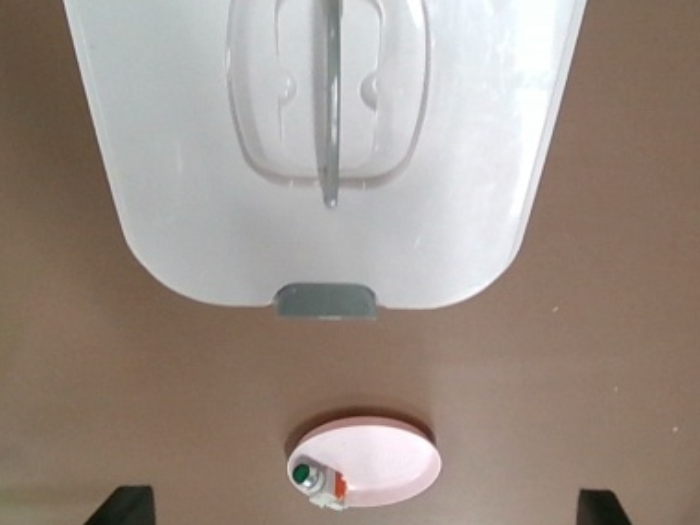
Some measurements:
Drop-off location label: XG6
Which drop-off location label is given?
The drop-off location label is XG6.
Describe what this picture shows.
A large pale lidded container with a grey handle and latch sits on a brown surface, near a pink oval dish holding a small item with a green top, with dark gripper tips at the bottom edge.
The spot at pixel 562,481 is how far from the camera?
934 millimetres
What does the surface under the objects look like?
It is a plain, smooth brown surface with a few tiny pale specks.
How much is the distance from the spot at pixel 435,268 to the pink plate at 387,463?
494 millimetres
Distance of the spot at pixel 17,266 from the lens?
648 millimetres
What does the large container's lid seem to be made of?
It seems to be made of plastic.
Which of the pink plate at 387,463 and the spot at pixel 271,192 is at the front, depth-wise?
the spot at pixel 271,192
